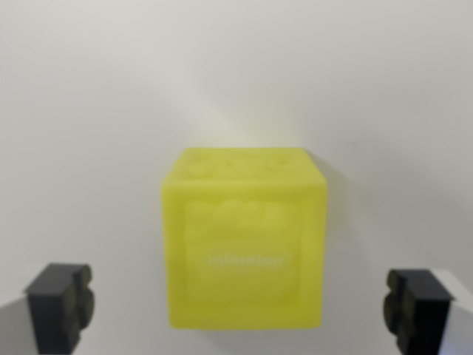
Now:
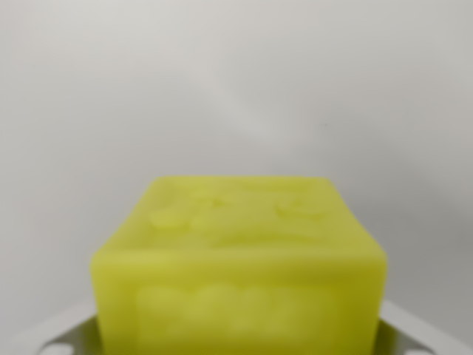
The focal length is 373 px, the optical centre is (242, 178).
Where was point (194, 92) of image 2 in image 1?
[182, 106]
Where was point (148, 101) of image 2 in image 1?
[123, 119]
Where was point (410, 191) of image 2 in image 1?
[462, 226]
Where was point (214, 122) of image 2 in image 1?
[210, 143]
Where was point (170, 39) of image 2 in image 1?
[148, 37]
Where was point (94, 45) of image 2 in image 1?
[48, 47]
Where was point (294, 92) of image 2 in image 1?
[313, 103]
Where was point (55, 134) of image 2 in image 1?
[5, 164]
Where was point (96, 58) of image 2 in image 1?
[52, 64]
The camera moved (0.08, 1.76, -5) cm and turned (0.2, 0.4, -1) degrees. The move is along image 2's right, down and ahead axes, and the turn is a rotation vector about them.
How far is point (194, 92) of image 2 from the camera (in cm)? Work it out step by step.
In image 1: (182, 106)
Lens distortion: small
Without the rotation = (182, 106) rotated by (-0.2, -0.4, 1) degrees = (181, 106)
Shift in y = 106 - 92 = 14 px
Pixels from centre = 106 - 178 = -72 px
Depth = (focal length × move down - pixels from centre × move ahead) / shift = (373 × 1.76 - (-72) × (-5)) / 14 = (656.48 - 360) / 14 = 296.48 / 14 = 21.2 cm
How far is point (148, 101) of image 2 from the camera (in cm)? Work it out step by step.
In image 1: (123, 119)
Lens distortion: small
Without the rotation = (123, 119) rotated by (-0.2, -0.4, 1) degrees = (121, 118)
Shift in x = 121 - 148 = -27 px
Pixels from centre = 121 - 242 = -121 px
Depth = (focal length × move right - pixels from centre × move ahead) / shift = (373 × 0.08 - (-121) × (-5)) / (-27) = (29.84 - 605) / (-27) = -575.16 / (-27) = 21.3 cm
